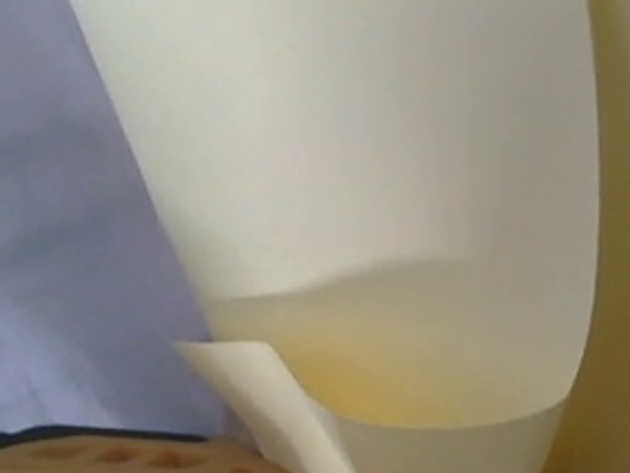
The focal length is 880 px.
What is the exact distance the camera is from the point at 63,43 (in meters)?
0.155

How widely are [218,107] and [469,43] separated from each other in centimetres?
5.0

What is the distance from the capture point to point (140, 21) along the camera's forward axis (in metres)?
0.125

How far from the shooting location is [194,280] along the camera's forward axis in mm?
147

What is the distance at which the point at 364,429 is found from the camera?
0.337 feet

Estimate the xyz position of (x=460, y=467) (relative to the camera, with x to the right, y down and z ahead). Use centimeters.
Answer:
(1.5, 2.4, 9.1)

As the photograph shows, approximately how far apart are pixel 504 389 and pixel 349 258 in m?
0.025

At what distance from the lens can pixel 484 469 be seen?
0.088 m

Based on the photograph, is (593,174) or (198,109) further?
(198,109)

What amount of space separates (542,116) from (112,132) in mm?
99

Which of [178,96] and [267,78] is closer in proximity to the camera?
[267,78]

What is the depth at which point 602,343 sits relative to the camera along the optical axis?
7.4 cm

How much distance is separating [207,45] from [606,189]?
62 mm

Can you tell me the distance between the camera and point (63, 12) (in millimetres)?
149

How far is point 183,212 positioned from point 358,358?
0.043m

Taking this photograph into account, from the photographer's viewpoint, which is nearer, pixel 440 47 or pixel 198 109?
pixel 440 47

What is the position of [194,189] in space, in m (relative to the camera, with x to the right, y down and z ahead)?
(-0.018, -0.007, 0.133)

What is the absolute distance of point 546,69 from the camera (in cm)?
6.7

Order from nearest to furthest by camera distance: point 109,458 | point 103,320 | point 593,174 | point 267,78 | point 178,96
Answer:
point 593,174
point 267,78
point 178,96
point 109,458
point 103,320

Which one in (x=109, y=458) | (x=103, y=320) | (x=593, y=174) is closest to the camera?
(x=593, y=174)

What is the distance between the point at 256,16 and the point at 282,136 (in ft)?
0.047

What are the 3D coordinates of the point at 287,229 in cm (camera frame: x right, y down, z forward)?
(-0.3, -0.1, 11.3)

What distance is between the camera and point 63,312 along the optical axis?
9.23 inches
